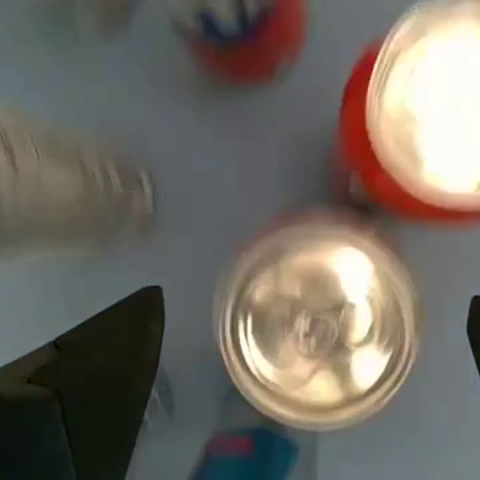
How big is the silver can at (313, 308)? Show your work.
True size ≈ 5.7 cm
Edges: (286, 224), (350, 424)
Size in the image = √((350 − 286)² + (424 − 224)²) = 210 px
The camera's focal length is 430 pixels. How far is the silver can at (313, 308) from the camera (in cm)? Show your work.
Distance = focal length × true size ÷ size in the image = 430 × 5.7 ÷ 210 = 11.7 cm
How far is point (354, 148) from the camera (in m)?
0.125
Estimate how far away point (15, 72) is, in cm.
24.7
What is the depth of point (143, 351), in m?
0.091
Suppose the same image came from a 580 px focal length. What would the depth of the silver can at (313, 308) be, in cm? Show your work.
Distance = focal length × true size ÷ size in the image = 580 × 5.7 ÷ 210 = 15.7 cm
